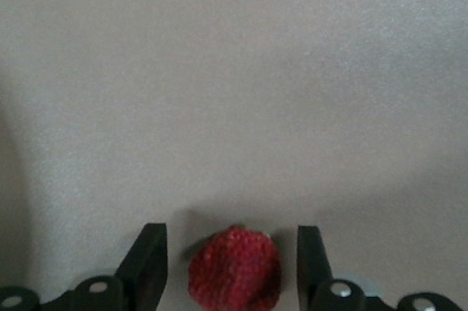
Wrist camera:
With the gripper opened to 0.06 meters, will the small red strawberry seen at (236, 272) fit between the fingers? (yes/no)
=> Yes.
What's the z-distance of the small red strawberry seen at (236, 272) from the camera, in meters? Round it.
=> It's roughly 0.15 meters from the lens.
